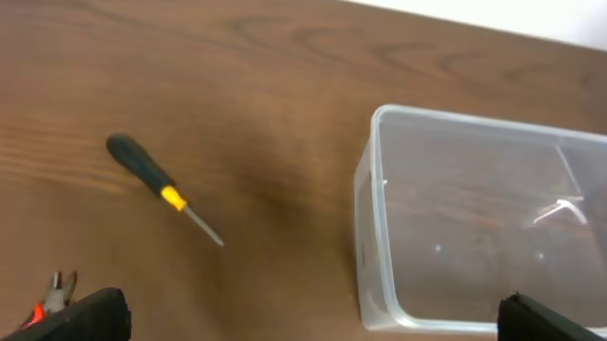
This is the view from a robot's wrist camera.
**I want to know how far the black-and-yellow screwdriver at (161, 187) is from the camera. Reply in plain English.**
Roughly 35.2 centimetres.

**At what distance from the camera does pixel (433, 127) appear? Reply in plain English.**
Estimated at 34.4 centimetres.

**what's the gap in depth from pixel (220, 195) to pixel (276, 92)
Reply in plain English.**
Close to 8.0 centimetres.

**Please report the distance between the lens and pixel (52, 199). Reply in plain English.**
33.8 centimetres, roughly.

**Estimate how far from the lens pixel (75, 252) is. Reply in plain English.**
I'd say 31.8 centimetres.

**please estimate depth for pixel (114, 7)
Reply in plain English.**
47.4 centimetres, roughly.

**What distance separates pixel (422, 216) from the camera? Reply in plain English.**
Estimated at 39.2 centimetres.

**Can you measure pixel (433, 127) to the black-and-yellow screwdriver at (161, 187)? Reply in plain English.**
Best guess: 25.4 centimetres.

